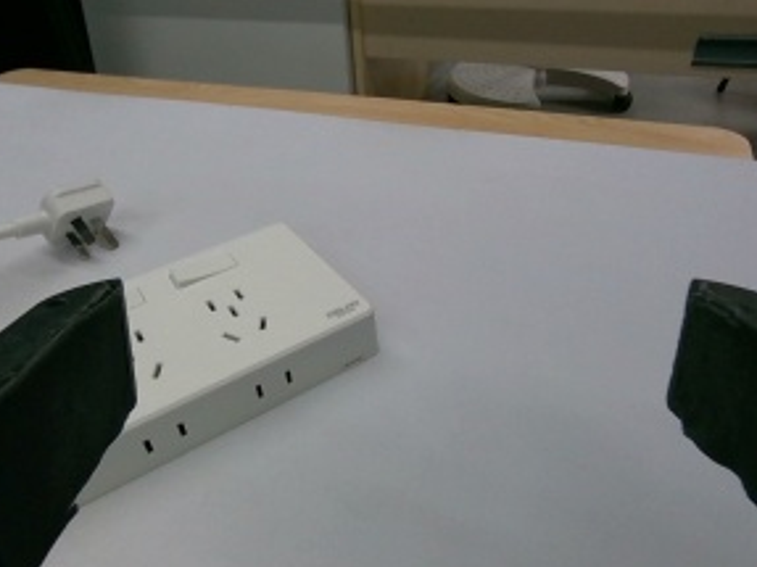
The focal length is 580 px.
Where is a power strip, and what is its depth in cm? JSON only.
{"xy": [251, 323], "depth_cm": 23.1}
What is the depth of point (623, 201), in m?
0.326
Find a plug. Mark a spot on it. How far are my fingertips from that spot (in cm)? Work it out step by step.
Where the fingertips would meet: pixel (392, 294), depth ≈ 11.2 cm
Plug: pixel (75, 207), depth ≈ 30.9 cm
Ahead = object depth - fingertip depth = 30.9 - 11.2 = 19.7 cm
Right of the fingertips ≈ -15.6 cm
Down from the fingertips ≈ -3.6 cm
Distance = sqrt(ahead^2 + right^2 + down^2) = sqrt(19.7^2 + (-15.6)^2 + (-3.6)^2) = 25.4 cm
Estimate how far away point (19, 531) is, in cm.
6.4
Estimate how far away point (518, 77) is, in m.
1.914
